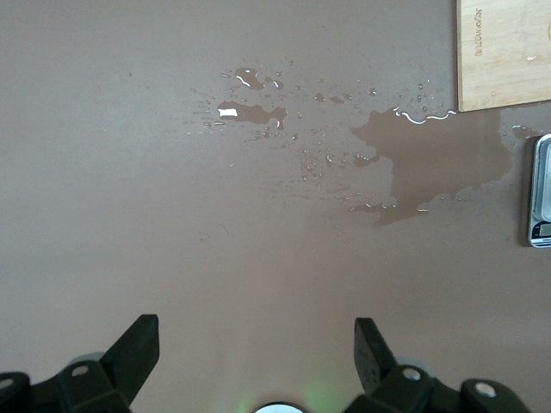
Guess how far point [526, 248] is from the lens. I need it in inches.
Point [526, 248] sits about 24.6 in away.
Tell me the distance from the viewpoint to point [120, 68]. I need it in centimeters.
Close to 55.5 cm.
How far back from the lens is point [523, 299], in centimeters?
Somewhere near 64.9 cm.
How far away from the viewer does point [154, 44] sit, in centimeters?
54.6 cm from the camera.
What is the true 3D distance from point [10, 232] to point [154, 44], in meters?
Roughly 0.441 m in a straight line.
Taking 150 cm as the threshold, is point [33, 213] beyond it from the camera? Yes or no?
No.
